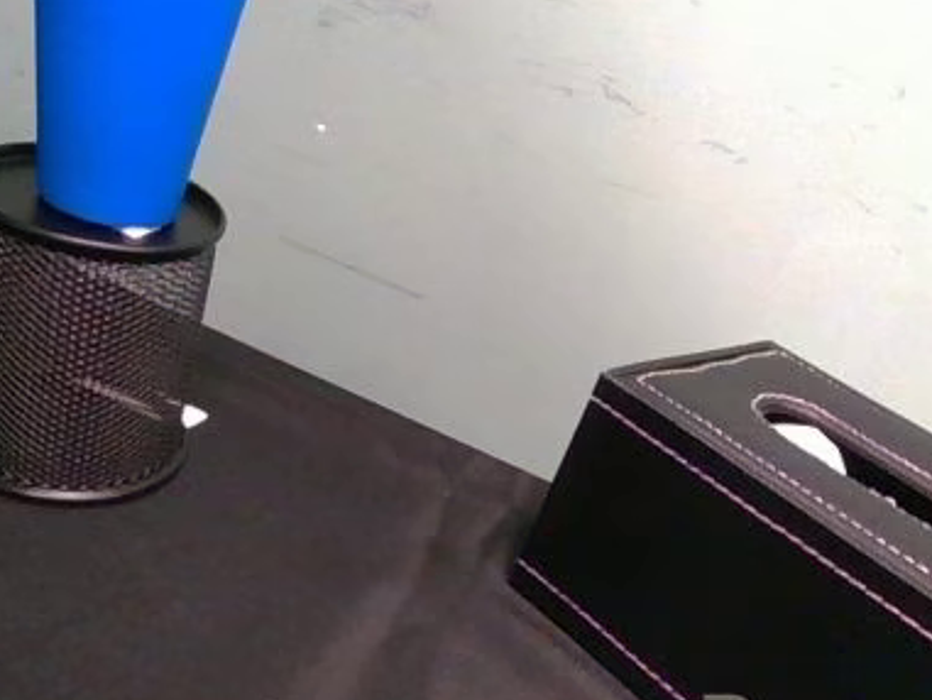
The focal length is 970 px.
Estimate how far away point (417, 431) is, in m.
0.441
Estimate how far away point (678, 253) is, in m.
0.635
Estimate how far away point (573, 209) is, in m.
0.647
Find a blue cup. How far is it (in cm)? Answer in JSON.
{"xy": [138, 8], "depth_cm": 26.1}
